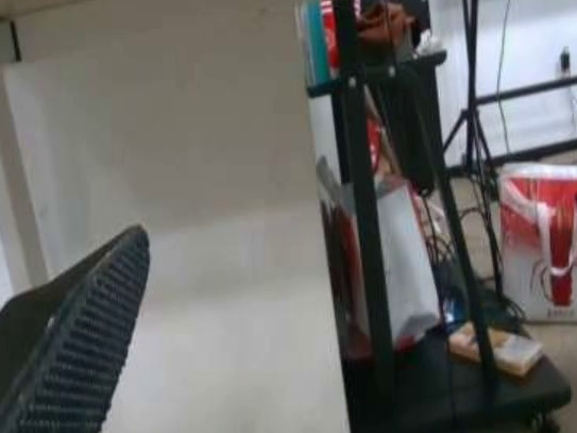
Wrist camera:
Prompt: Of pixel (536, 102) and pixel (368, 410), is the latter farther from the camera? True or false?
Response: False.

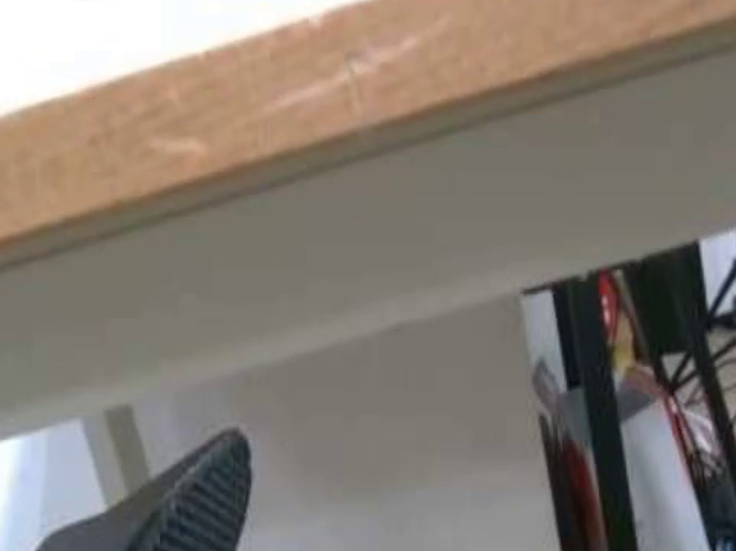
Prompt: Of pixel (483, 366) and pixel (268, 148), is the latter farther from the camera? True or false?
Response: False.

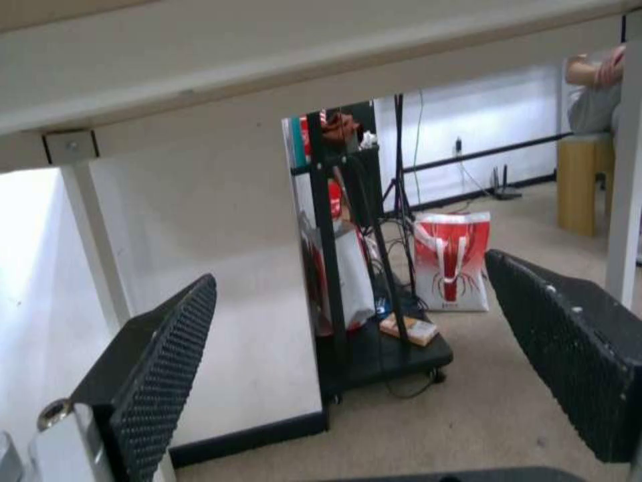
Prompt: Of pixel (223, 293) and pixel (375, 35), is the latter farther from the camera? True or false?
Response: False.

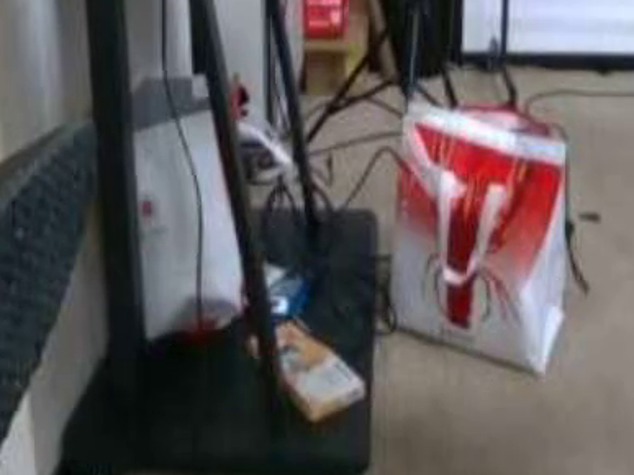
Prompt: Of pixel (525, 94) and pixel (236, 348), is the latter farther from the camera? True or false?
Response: False.

